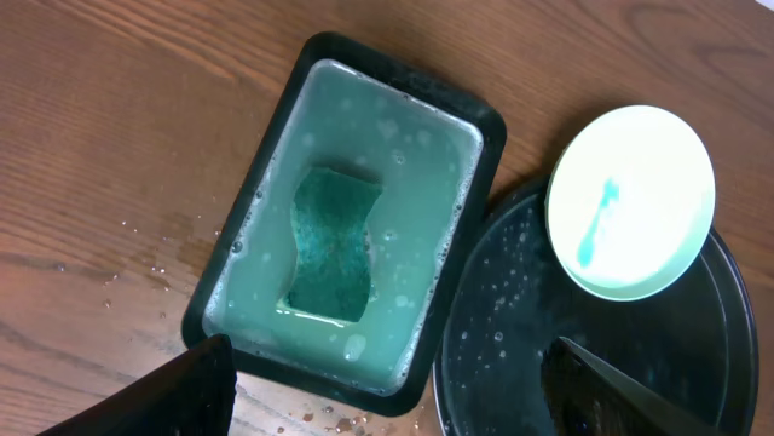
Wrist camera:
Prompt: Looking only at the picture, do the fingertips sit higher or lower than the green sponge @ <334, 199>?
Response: lower

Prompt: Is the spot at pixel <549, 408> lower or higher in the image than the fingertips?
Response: lower

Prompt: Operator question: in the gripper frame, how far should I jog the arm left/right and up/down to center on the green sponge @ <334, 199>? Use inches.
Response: 1.8 inches to the left, 2.2 inches down

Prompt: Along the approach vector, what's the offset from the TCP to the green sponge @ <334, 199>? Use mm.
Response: 223 millimetres

